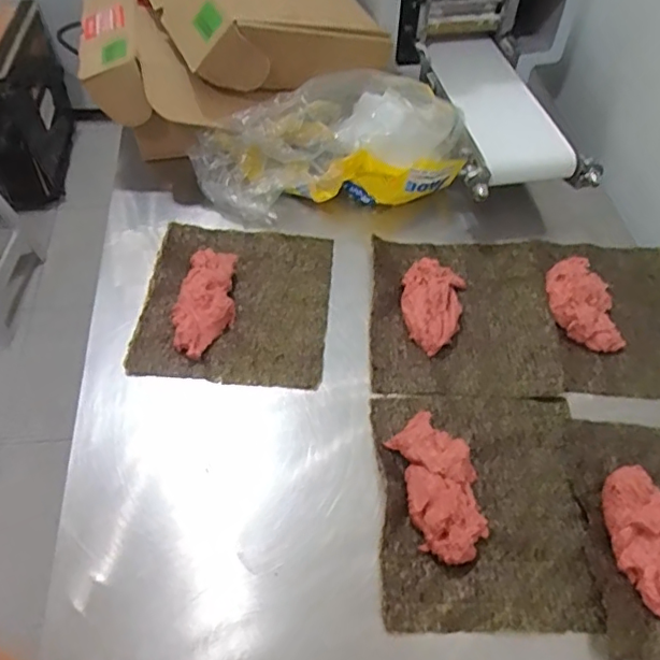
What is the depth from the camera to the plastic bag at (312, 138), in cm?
71.1
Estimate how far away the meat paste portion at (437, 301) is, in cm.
62.3
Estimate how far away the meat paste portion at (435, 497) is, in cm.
50.6
